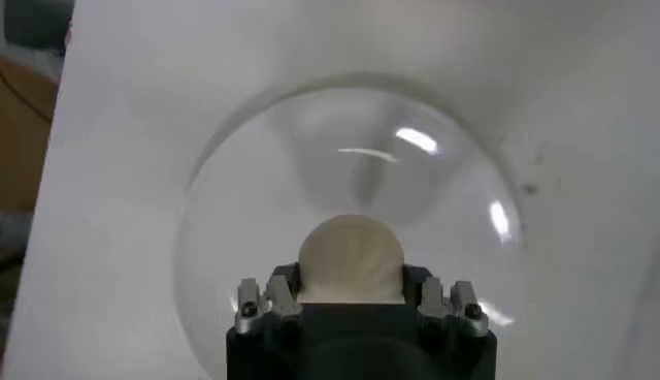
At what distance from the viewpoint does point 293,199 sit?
34.6 centimetres

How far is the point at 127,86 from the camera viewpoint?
0.32 meters

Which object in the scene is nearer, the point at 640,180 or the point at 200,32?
the point at 200,32

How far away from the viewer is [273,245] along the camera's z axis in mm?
350

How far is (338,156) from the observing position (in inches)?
13.49

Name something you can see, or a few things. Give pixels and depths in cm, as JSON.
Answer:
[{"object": "plate", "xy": [257, 176], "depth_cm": 33.9}]

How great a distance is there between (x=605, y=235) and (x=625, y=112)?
0.14 m

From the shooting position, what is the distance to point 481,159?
35.9 centimetres

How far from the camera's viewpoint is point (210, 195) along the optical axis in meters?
0.34

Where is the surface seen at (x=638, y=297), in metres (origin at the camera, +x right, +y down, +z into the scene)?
(0.354, 0.123, 0.389)

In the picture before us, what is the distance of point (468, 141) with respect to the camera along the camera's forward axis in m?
0.35

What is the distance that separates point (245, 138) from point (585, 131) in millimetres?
363

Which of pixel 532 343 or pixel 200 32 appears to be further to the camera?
pixel 532 343

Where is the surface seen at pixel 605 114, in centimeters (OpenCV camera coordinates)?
(29.7, -8.4, 36.6)

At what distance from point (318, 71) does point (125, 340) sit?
341 millimetres

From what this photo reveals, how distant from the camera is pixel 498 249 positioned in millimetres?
373

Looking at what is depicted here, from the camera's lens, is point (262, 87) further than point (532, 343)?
No

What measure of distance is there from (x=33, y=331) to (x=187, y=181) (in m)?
0.22
